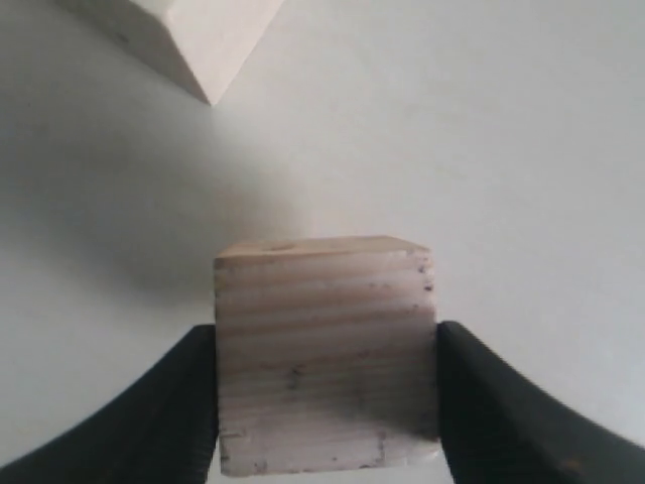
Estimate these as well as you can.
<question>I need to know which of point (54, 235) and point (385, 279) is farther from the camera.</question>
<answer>point (54, 235)</answer>
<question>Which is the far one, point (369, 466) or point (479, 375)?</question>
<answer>point (479, 375)</answer>
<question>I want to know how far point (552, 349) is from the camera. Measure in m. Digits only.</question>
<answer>0.197</answer>
